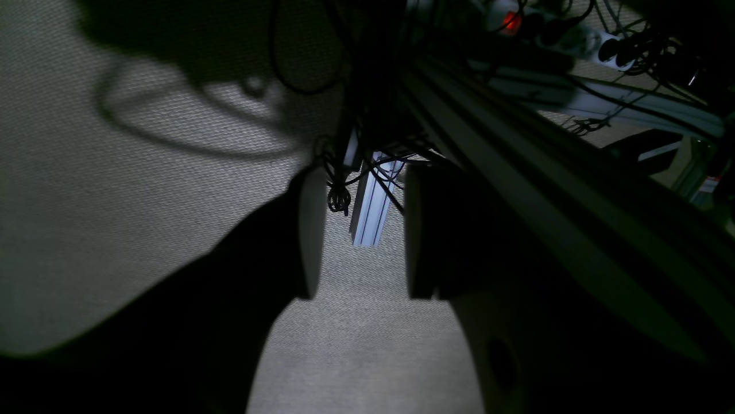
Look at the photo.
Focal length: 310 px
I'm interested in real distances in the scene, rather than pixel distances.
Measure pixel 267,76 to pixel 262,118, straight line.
7.8 cm
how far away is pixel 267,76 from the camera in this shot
54.8 cm
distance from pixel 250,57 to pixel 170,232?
44.7 cm
